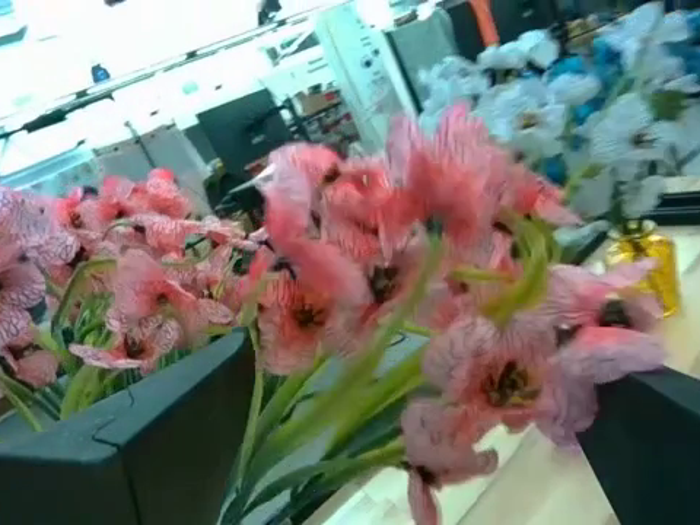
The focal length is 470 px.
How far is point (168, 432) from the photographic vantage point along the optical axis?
68 millimetres

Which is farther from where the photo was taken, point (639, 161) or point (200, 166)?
point (200, 166)

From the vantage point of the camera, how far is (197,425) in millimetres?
77

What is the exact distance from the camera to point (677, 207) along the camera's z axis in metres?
0.673

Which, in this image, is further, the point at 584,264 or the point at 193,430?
the point at 584,264

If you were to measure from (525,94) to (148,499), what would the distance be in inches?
8.99

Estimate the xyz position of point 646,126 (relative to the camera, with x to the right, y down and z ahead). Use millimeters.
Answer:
(121, -56, 188)

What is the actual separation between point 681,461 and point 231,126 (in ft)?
11.193

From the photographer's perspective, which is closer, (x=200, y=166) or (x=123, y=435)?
(x=123, y=435)

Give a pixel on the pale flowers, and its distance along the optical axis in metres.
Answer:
[534, 101], 0.229 metres

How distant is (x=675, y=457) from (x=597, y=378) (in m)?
0.019

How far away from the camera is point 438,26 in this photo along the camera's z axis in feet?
17.690

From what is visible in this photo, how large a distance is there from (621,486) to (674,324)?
501mm

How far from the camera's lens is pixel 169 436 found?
0.226 feet

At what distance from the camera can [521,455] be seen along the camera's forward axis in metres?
0.425

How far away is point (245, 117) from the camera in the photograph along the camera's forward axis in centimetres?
327.1

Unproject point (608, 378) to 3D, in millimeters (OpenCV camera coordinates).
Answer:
(47, 21, 83)

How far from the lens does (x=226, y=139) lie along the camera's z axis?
321.3cm
